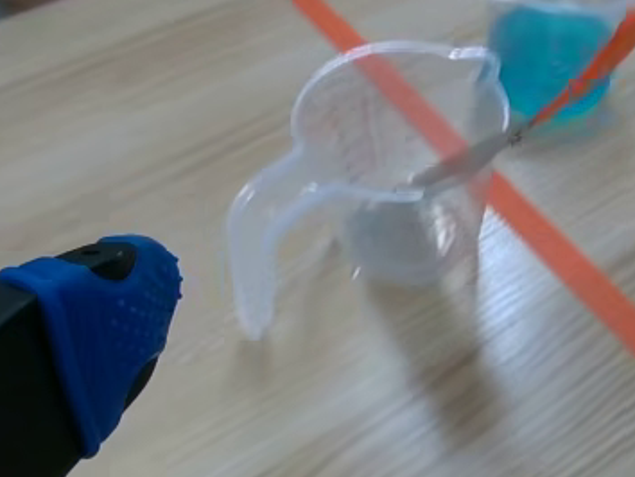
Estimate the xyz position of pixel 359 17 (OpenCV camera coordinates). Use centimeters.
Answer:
(3.0, -15.3, 48.7)

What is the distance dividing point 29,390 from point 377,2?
17.93 inches

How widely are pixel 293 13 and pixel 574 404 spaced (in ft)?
1.079

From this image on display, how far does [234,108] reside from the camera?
0.442 m

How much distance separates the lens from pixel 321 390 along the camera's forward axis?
0.320 meters

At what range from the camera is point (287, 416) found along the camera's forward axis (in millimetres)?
315

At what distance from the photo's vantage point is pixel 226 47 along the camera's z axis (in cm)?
48.0

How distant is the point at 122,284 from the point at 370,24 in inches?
16.38

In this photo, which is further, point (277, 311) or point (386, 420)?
point (277, 311)

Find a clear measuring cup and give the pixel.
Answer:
(397, 165)

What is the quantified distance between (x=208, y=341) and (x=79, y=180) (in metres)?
0.138

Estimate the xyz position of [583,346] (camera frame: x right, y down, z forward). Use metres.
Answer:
(0.124, 0.051, 0.317)

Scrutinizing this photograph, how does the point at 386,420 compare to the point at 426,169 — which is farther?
the point at 426,169

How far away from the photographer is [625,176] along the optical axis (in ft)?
1.238

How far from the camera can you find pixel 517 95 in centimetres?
40.6

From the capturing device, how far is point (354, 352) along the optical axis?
33.0 cm

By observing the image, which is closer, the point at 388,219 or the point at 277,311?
the point at 388,219

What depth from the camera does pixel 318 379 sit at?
1.064 ft
